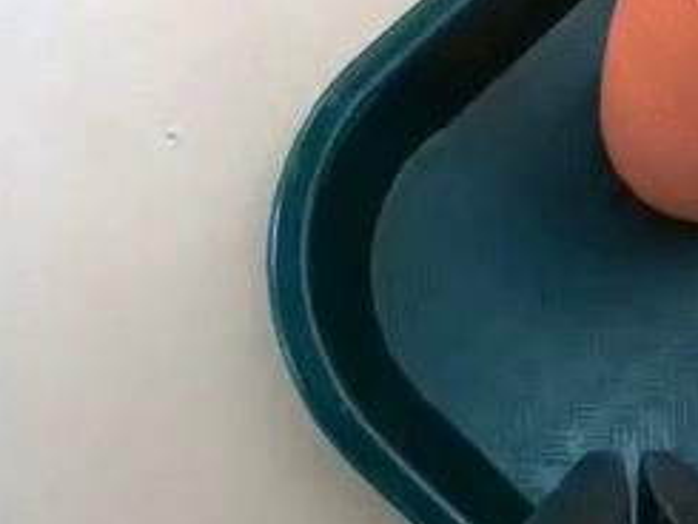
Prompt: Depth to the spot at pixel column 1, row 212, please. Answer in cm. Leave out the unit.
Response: 24.8

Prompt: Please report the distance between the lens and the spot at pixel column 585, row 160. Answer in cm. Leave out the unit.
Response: 24.4

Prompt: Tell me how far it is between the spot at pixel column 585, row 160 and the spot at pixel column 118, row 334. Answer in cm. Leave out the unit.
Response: 12.7

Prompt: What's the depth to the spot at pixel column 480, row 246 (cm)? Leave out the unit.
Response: 24.1

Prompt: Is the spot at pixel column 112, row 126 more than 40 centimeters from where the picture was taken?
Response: No

